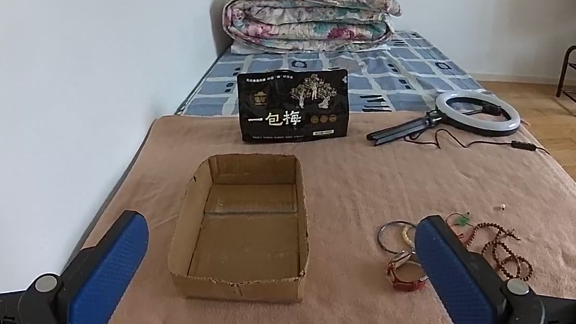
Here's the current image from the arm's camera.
- Taking depth into account, what's the distance between the cardboard box located at 240,243 and the black snack bag located at 281,105? Measure in centimetres.
- 31.5 centimeters.
- The black snack bag — real length? Measure in centimetres.
- 23.0 centimeters.
- 20 centimeters of clearance, enough for the black snack bag?
- Yes.
